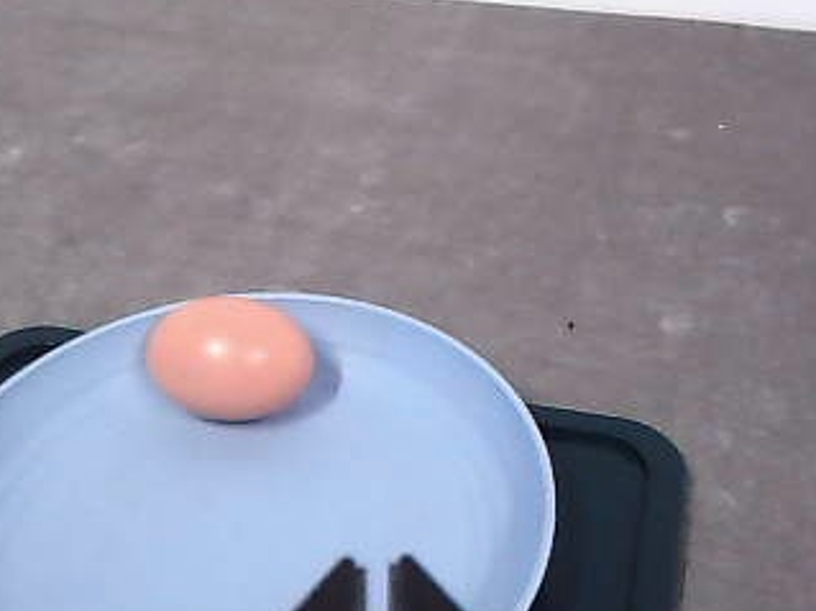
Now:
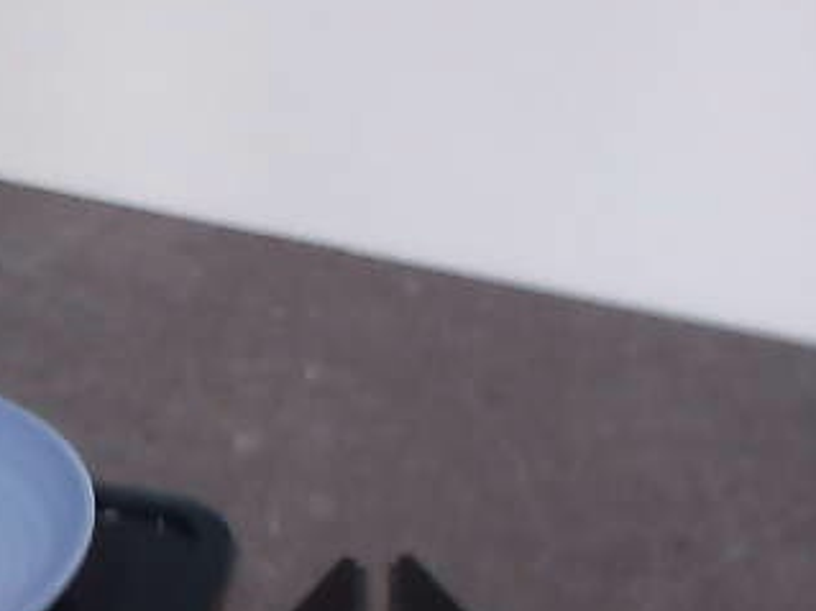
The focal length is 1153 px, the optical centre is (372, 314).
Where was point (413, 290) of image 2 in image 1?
out of view
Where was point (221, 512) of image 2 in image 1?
[666, 429]
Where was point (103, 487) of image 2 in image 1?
[539, 410]
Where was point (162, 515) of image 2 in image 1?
[606, 440]
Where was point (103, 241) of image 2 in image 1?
[476, 59]
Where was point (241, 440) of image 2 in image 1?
[670, 322]
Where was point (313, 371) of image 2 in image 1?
[733, 214]
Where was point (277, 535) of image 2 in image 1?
[730, 450]
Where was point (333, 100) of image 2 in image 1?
out of view
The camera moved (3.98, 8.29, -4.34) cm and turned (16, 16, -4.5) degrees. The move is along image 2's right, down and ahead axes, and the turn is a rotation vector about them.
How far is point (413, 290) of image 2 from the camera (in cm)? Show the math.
Match in image 1: out of view, so can't triangulate
Depth by eye ≈ 71.8 cm
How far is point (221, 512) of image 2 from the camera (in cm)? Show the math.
Match in image 1: (666, 429)
Lens distortion: small
Corrected for the turn = (666, 429) rotated by (-16, -16, 4.5) degrees = (322, 777)
Parallax in y = 777 - 512 = 265 px
Pixels from centre = 777 - 314 = 463 px
Depth = (focal length * move down - pixels from centre * move ahead) / parallax = (1153 * 8.29 - 463 * (-4.34)) / 265 = (9558.37 - (-2009.42)) / 265 = 11567.79 / 265 = 43.7 cm
